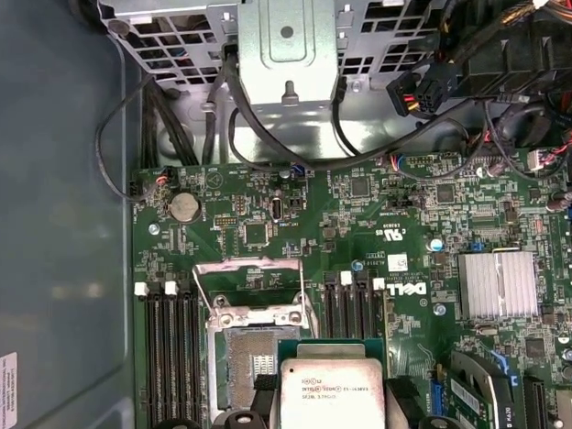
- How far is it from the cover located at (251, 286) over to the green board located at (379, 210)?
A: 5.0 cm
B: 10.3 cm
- B
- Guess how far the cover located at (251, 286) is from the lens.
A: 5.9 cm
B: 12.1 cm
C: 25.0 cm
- C
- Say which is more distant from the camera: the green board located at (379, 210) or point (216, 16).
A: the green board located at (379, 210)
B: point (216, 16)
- A
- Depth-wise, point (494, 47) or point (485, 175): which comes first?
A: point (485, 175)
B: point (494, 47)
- B
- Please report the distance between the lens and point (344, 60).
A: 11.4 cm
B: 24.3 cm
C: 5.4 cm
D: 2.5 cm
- B
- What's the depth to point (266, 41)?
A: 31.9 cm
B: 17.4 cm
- B
